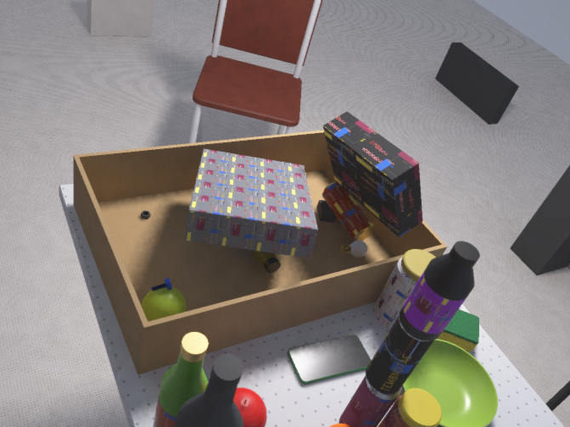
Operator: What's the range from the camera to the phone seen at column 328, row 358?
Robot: 94.0 cm.
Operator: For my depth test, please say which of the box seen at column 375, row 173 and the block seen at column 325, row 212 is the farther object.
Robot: The block.
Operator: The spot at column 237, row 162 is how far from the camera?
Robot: 108.2 cm.
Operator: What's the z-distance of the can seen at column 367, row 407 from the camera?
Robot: 78.4 cm.
